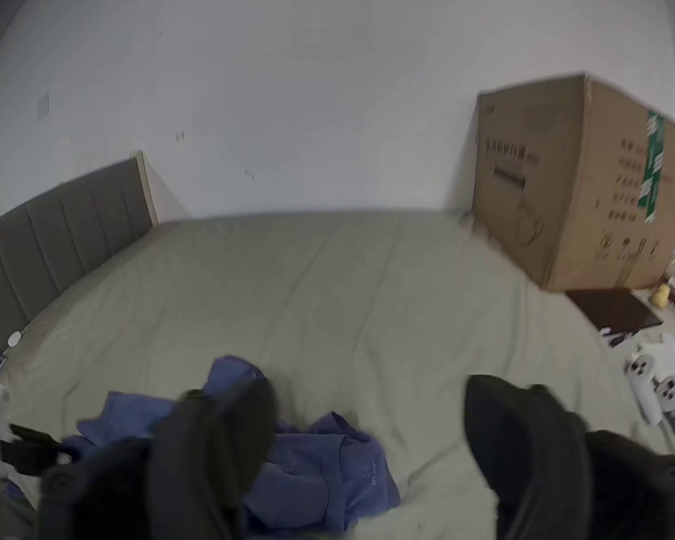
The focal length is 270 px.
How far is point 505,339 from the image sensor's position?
1.281 feet

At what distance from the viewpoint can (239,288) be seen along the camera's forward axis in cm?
59.4

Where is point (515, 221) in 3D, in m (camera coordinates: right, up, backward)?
(0.497, 0.137, -0.637)

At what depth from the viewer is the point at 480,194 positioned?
0.907m

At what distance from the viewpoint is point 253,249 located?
776 mm

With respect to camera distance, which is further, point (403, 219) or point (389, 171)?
point (389, 171)

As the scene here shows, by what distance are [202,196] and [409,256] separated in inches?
38.55

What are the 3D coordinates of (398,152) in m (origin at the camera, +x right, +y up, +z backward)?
(0.226, 0.449, -0.949)

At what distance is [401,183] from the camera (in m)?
1.006

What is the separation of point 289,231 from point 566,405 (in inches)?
33.61

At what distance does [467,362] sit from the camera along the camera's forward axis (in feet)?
1.188

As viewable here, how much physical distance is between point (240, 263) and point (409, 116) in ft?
2.561

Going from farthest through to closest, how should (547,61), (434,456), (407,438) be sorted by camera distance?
(547,61) > (407,438) > (434,456)

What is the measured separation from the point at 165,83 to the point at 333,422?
1.410 metres

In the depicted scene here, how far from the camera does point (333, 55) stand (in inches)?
30.97

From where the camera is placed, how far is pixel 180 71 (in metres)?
0.842

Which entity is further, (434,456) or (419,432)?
(419,432)

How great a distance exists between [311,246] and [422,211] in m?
0.498

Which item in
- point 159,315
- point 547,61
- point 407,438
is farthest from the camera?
point 547,61

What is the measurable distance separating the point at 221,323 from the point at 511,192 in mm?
815

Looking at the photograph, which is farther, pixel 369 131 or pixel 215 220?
pixel 215 220

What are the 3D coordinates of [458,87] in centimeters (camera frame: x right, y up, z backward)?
(43.7, 68.6, -78.4)

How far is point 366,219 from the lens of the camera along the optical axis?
0.940 m
